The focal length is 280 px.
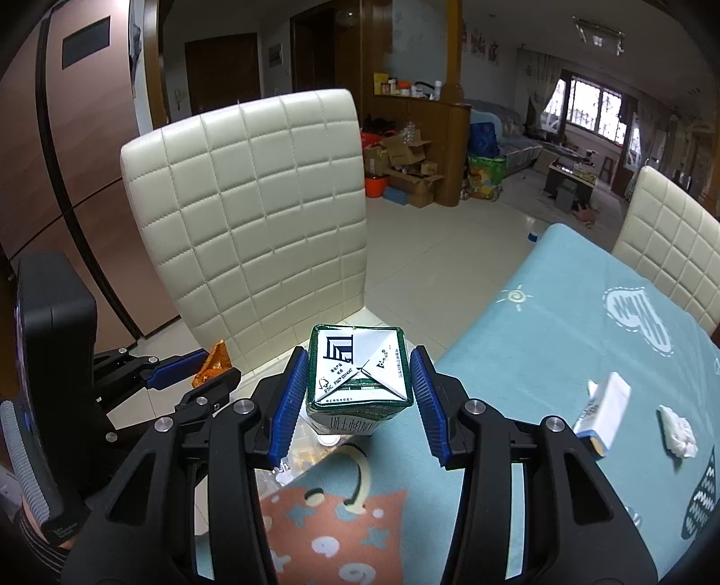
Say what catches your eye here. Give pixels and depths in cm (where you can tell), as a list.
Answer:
- table [563,324]: 25.2 cm
- small box [603,412]
- white tissue [677,432]

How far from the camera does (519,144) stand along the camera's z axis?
3.045 m

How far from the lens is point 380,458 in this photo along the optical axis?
0.169 meters

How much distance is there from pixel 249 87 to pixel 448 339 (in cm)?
397.1

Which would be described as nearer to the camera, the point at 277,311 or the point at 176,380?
the point at 176,380

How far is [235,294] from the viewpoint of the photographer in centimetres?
43.9

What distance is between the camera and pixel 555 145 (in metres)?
3.615

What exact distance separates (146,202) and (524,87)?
6.116 metres

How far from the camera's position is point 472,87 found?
2.906 meters

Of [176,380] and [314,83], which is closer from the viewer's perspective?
[176,380]

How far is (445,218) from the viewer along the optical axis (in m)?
1.993

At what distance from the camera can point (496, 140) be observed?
83.36 inches

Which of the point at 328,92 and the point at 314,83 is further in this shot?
the point at 314,83

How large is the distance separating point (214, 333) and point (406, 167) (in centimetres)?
200.8

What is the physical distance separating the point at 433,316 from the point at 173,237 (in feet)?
3.814

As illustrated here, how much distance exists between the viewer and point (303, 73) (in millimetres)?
2539

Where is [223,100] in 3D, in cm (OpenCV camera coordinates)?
(-182.0, -252.2, 275.3)

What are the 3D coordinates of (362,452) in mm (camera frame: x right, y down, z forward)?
(2, 117, 174)
